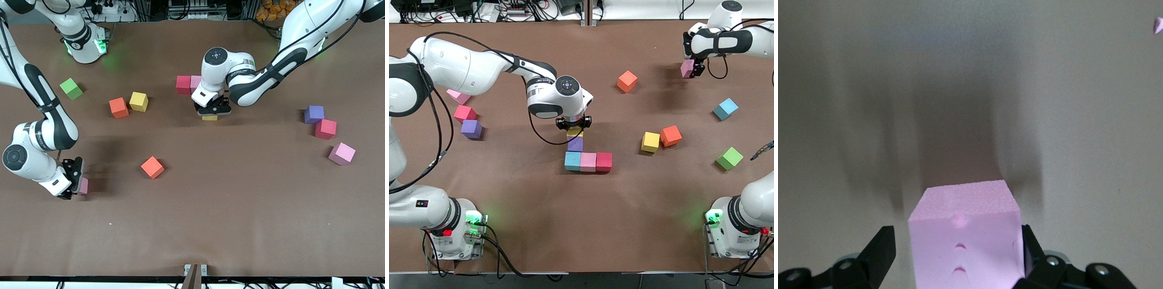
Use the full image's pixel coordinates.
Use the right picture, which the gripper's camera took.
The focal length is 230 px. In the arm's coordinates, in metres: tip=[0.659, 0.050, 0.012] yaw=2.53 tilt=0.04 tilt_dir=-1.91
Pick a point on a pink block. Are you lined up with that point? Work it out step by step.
Pink block: at (965, 241)
Going straight down, the gripper lands at: (956, 230)
Error right in the image: about 0.008 m
Error up in the image: about 0.012 m (as if seen from straight overhead; perspective puts the point's pixel below the landing spot)
Image right, in the arm's axes = (cos(yaw), sin(yaw)) = (cos(2.53), sin(2.53)) = (-0.819, 0.574)
Image up, in the arm's axes = (-sin(yaw), cos(yaw)) = (-0.574, -0.819)
Move = error right * image right + error up * image up = 0.008 * (-0.819, 0.574) + 0.012 * (-0.574, -0.819) = (-0.013, -0.005) m
Target = tip + move = (0.659, 0.050) + (-0.013, -0.005) = (0.646, 0.045) m
Length of the move = sqrt((-0.013)^2 + (-0.005)^2) = 0.014 m
Lined up (within 0.02 m)? 0.014 < 0.02, so yes
